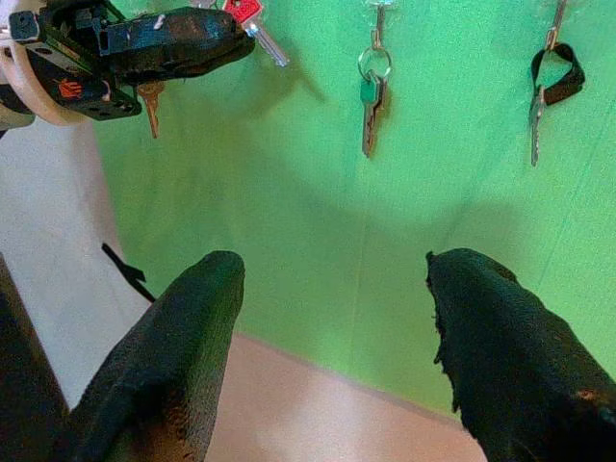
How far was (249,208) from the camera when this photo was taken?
0.33 meters

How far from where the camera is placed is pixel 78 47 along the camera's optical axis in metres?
0.19

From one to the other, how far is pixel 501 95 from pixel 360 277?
16.2 cm

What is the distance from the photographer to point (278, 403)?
1.467 ft

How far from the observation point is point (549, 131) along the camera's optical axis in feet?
0.69

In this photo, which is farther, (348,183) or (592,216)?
(348,183)

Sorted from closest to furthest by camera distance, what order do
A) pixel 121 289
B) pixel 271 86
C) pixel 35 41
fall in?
pixel 35 41 < pixel 271 86 < pixel 121 289

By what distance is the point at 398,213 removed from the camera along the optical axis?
272 millimetres

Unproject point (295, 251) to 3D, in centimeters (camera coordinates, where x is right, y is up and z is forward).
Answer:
(-1.0, -2.1, 32.9)

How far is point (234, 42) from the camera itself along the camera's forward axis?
0.20 m

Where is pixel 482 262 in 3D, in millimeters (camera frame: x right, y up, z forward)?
(40, -8, 90)

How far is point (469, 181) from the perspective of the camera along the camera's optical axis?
242 mm

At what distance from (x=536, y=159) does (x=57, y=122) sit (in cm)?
26.8

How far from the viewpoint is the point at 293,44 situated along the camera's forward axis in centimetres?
25.5

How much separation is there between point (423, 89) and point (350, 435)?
0.36m

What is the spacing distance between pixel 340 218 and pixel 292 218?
0.139ft

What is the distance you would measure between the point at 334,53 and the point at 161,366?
23.0cm

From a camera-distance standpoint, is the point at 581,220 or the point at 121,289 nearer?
the point at 581,220

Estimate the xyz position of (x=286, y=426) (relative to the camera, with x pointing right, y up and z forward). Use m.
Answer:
(-0.026, -0.238, 0.462)

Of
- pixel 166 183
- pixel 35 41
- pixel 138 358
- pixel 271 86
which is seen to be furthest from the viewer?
pixel 166 183

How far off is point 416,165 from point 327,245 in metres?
0.10

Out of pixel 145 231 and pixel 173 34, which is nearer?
pixel 173 34

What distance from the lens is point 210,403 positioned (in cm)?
7.7
